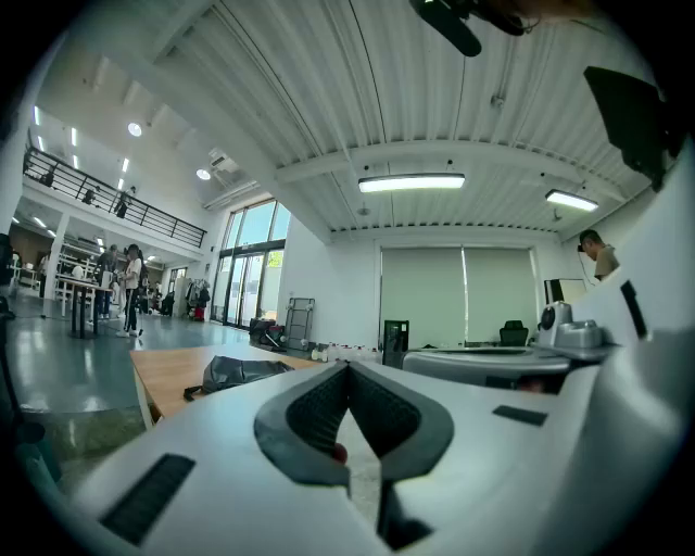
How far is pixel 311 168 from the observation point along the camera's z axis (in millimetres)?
1772

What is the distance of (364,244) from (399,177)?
209.5cm

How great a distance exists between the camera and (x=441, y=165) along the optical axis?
1.663m

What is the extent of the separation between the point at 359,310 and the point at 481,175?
3173 millimetres

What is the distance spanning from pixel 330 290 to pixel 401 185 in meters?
2.599

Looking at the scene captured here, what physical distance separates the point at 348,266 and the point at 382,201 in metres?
1.620

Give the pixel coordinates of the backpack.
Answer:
(237, 373)

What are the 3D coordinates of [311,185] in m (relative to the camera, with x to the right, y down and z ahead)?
(-0.524, -1.449, 2.254)

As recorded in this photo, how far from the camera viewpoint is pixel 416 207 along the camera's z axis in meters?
2.649

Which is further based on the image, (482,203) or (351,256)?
(351,256)

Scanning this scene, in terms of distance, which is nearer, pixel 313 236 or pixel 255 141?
pixel 255 141

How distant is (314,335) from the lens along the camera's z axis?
3587 mm

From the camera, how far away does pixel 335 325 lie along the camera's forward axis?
352.4 centimetres

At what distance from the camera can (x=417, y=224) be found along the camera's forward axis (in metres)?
3.165

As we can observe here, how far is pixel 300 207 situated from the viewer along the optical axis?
2565 mm

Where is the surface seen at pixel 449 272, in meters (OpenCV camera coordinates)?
(2.222, -0.183, 3.187)

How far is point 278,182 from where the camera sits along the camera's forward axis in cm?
198.0

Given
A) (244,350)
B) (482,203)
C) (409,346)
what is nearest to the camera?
(244,350)
